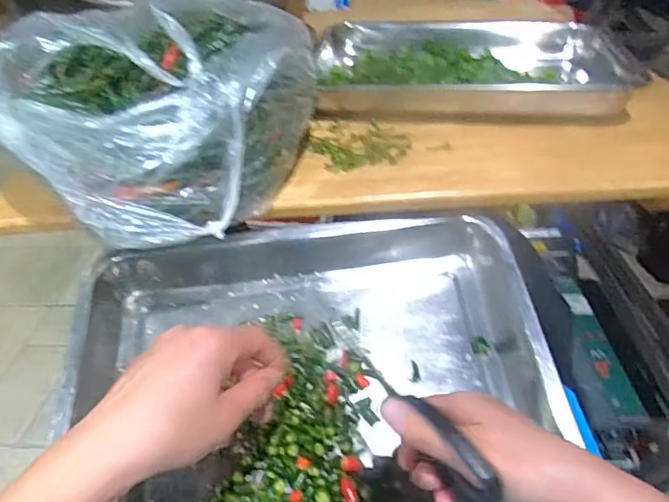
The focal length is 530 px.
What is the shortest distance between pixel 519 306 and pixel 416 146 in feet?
0.645

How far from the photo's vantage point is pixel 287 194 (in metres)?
0.495

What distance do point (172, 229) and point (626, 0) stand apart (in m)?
1.355

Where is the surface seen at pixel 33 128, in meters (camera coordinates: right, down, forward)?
(-0.239, -0.097, 0.411)

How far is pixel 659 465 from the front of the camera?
0.990m

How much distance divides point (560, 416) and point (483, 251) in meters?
0.162

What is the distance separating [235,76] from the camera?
429 mm

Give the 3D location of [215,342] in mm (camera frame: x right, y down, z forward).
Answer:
(-72, 55, 319)

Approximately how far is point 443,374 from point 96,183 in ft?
1.083

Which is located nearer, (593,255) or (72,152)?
(72,152)

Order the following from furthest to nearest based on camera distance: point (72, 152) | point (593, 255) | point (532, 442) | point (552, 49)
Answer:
1. point (593, 255)
2. point (552, 49)
3. point (72, 152)
4. point (532, 442)

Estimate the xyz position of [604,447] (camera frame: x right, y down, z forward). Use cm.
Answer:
(48.0, 34.8, 96.9)

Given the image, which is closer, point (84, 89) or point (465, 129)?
point (84, 89)

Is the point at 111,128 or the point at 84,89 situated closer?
the point at 111,128

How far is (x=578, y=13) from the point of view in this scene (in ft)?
4.654

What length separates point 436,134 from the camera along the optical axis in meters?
0.575

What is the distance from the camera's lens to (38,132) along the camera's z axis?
0.411 meters

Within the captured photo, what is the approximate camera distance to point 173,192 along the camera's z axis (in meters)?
0.430

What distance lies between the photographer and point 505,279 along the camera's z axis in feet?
1.572

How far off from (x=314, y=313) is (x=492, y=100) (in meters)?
0.317

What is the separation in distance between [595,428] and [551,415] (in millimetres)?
669

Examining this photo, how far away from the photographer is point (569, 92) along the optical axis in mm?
583

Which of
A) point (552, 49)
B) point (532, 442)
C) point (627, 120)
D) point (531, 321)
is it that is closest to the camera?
point (532, 442)
